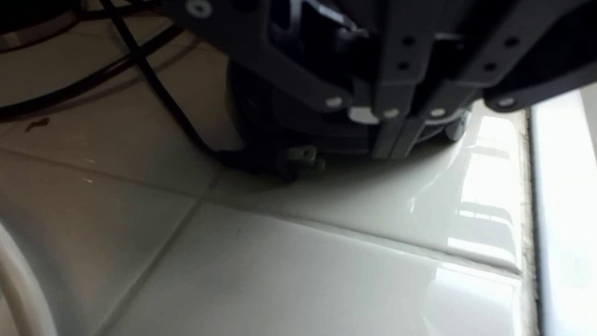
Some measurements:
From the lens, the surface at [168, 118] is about 24 centimeters away.
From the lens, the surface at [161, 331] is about 15 centimeters away.
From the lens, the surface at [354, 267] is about 16 centimeters away.
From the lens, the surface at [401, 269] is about 16 centimeters away.
